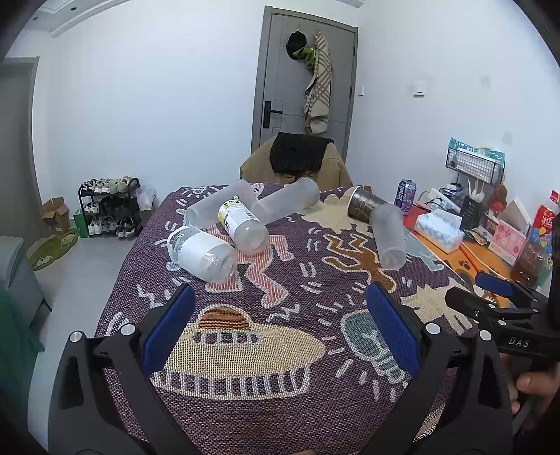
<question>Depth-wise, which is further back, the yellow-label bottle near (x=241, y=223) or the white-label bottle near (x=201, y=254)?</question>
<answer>The yellow-label bottle.</answer>
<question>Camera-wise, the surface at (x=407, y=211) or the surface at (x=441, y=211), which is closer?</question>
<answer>The surface at (x=441, y=211).</answer>
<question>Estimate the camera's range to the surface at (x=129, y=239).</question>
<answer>161.0 cm.</answer>
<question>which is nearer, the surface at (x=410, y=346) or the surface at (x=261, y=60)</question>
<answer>The surface at (x=410, y=346).</answer>
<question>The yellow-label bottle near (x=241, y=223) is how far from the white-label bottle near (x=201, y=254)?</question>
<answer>10.7 cm.</answer>
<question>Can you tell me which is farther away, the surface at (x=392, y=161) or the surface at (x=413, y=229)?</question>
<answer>The surface at (x=392, y=161).</answer>
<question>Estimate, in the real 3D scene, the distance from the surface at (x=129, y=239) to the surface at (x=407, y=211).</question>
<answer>206.1 cm.</answer>
